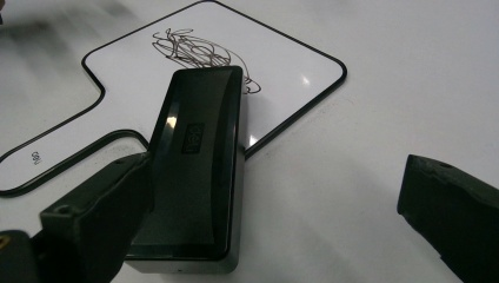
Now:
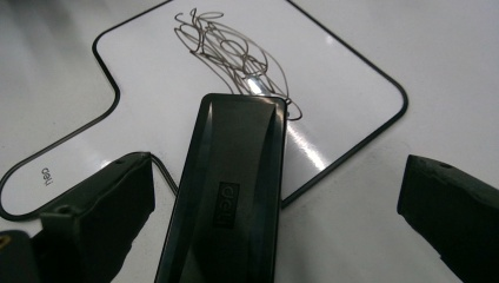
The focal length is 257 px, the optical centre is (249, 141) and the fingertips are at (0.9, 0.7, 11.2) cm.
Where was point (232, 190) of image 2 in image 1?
[198, 128]
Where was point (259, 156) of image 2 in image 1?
[220, 103]
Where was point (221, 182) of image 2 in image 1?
[189, 124]
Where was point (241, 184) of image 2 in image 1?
[206, 124]
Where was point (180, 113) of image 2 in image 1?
[157, 99]
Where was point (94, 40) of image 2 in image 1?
[83, 57]
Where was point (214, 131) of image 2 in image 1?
[183, 92]
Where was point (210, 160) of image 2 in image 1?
[179, 111]
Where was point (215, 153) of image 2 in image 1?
[184, 106]
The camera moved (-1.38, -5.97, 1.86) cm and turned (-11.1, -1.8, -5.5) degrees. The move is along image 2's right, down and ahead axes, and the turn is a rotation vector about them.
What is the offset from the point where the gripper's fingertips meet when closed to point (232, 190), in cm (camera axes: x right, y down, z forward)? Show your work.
In image 1: (198, 128)
Lens distortion: small
With the camera's turn undone = (198, 128) rotated by (11.1, 1.8, 5.5) degrees = (209, 73)
Parallax in y = 73 - 190 = -117 px
Pixels from centre = 73 - 141 = -68 px
Depth = (focal length × move down - pixels from centre × move ahead) / parallax = (257 × (-5.97) - (-68) × 1.86) / (-117) = (-1534.29 - (-126.48)) / (-117) = -1407.81 / (-117) = 12.0 cm
Right of the camera = (x - centre x) × depth / focal length = (232 - 249) × 12.0 / 257 = -0.8 cm
Down from the camera = (y - centre y) × depth / focal length = (190 - 141) × 12.0 / 257 = 2.3 cm
From the fingertips = (right, down, depth) - fingertips = (-0.8, 2.3, 12.0) - (0.9, 0.7, 11.2) = (-1.7, 1.6, 0.8) cm
Between the fingers? maybe
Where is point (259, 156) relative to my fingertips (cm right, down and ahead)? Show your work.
In image 1: (220, 103)
Lens distortion: small
With the camera's turn undone = (220, 103) rotated by (11.1, 1.8, 5.5) degrees = (233, 48)
Parallax in y = 48 - 156 = -108 px
Pixels from centre = 48 - 141 = -93 px
Depth = (focal length × move down - pixels from centre × move ahead) / parallax = (257 × (-5.97) - (-93) × 1.86) / (-108) = (-1534.29 - (-172.98)) / (-108) = -1361.31 / (-108) = 12.6 cm
Right of the camera = (x - centre x) × depth / focal length = (259 - 249) × 12.6 / 257 = 0.5 cm
Down from the camera = (y - centre y) × depth / focal length = (156 - 141) × 12.6 / 257 = 0.7 cm
From the fingertips = (right, down, depth) - fingertips = (0.5, 0.7, 12.6) - (0.9, 0.7, 11.2) = (-0.4, 0.0, 1.4) cm
Between the fingers? maybe
